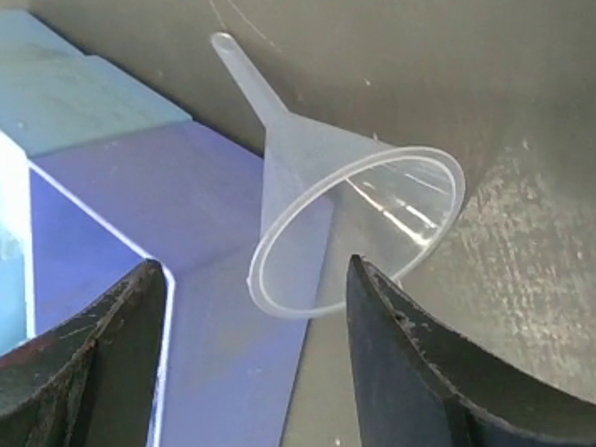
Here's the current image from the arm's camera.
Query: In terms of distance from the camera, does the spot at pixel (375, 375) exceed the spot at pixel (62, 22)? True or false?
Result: False.
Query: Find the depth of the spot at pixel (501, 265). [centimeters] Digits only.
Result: 18
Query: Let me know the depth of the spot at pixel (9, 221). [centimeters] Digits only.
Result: 29
